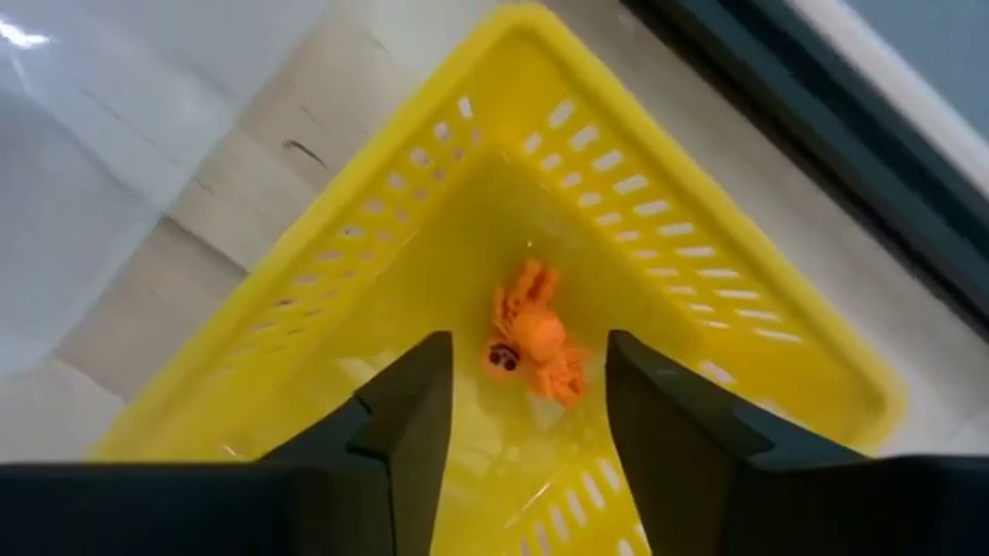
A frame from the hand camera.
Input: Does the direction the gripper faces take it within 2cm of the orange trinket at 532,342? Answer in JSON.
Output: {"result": true}
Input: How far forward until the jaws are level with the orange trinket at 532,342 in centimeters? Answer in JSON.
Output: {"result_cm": 2.4}
